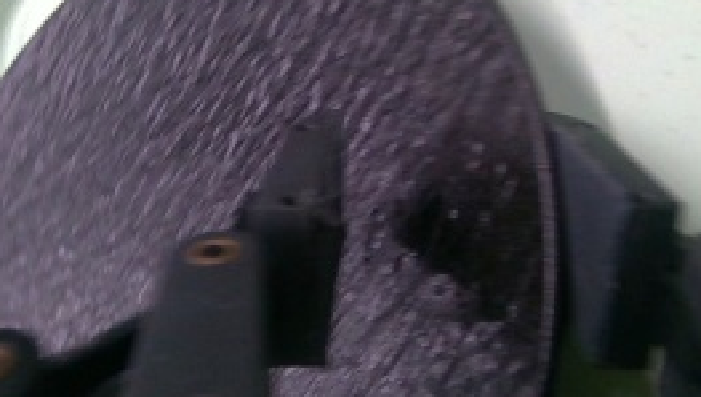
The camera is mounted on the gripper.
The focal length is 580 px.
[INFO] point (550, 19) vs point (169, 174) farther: Point (169, 174).
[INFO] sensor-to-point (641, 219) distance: 2.6 inches.
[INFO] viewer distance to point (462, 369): 3.4 inches.
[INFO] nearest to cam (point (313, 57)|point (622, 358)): Point (622, 358).
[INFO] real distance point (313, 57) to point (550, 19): 2.0 inches.
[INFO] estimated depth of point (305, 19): 5.0 inches.
